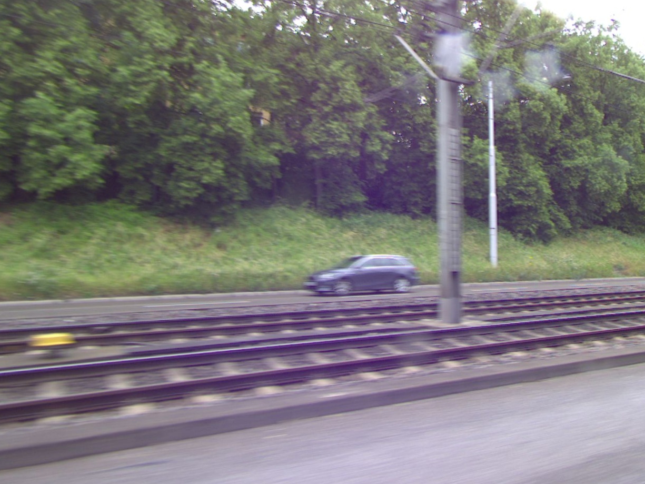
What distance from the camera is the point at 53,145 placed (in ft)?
62.4

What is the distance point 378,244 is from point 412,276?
6.14 m

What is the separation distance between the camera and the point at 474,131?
33.2 metres

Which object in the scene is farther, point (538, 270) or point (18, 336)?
point (538, 270)

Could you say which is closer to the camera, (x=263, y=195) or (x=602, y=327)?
(x=602, y=327)

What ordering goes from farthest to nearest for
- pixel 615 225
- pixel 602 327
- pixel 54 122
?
pixel 615 225
pixel 54 122
pixel 602 327

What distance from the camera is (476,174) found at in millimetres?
29278

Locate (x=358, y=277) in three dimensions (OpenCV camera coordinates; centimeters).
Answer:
(134, 124, 1900)

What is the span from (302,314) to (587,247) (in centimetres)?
2841

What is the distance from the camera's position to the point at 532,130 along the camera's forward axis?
32460mm

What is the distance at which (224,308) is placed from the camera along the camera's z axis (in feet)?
39.5

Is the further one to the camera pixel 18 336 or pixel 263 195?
pixel 263 195

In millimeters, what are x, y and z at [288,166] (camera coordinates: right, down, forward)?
(-2666, -5830, 42300)

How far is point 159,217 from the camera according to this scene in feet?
76.2

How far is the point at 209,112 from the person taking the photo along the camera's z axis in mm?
21471

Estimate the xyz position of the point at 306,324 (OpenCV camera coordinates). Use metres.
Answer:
(-0.29, 1.52, 10.04)

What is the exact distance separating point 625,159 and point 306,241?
1176 inches

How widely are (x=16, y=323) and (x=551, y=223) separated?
106ft

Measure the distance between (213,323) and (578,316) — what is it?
7.66 meters

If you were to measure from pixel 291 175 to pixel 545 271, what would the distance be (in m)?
18.0

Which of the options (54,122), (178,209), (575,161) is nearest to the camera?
(54,122)

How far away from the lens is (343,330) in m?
9.28

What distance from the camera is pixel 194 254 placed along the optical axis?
2128cm
